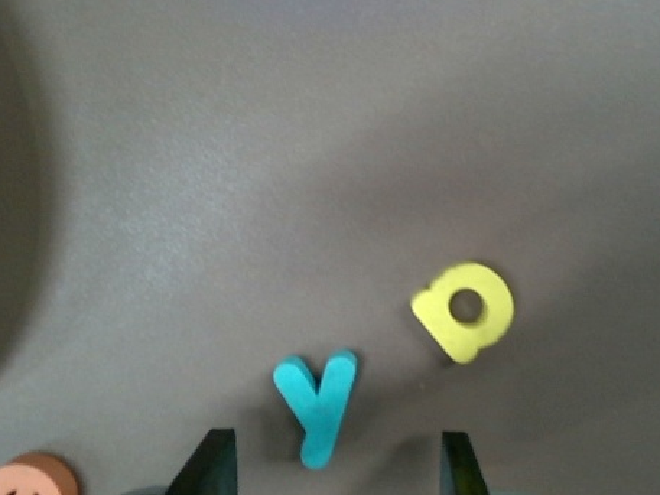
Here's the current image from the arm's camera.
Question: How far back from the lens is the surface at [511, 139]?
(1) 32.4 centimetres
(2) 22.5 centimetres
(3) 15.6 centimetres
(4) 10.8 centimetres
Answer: (3) 15.6 centimetres

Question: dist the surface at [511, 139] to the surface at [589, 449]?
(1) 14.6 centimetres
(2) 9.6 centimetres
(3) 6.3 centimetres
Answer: (2) 9.6 centimetres

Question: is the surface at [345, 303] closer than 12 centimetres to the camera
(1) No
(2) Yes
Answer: (1) No

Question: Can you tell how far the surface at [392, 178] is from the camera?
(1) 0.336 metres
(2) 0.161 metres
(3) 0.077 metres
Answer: (2) 0.161 metres

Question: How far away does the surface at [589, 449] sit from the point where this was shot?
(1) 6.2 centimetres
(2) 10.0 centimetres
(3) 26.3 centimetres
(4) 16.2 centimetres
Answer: (4) 16.2 centimetres

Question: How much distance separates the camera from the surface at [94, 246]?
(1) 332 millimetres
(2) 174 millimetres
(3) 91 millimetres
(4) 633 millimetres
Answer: (2) 174 millimetres

